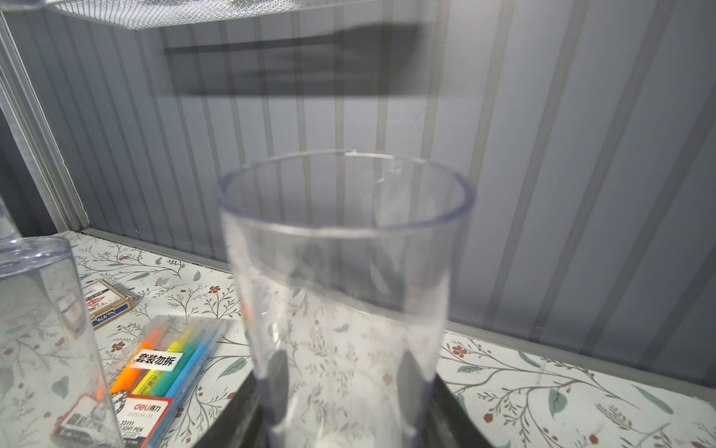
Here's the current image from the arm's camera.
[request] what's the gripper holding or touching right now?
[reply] it looks to be holding a clear plastic cup between its dark fingers.
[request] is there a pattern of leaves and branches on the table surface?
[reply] yes, the surface is covered in a leafy branch pattern.
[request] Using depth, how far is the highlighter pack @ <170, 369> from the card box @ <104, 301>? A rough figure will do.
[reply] About 19 cm.
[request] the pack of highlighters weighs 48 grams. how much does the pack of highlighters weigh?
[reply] 48 grams
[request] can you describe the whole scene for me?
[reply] a clear cup is held up close in front of the camera, over a white surface with a floral pattern. on the left there's another clear cup, a pack of colorful highlighters and a small box. a grey panelled wall with darker vertical stripes runs along the back.
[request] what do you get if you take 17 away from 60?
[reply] 43
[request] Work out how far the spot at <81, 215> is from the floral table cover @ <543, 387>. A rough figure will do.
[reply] About 98 cm.
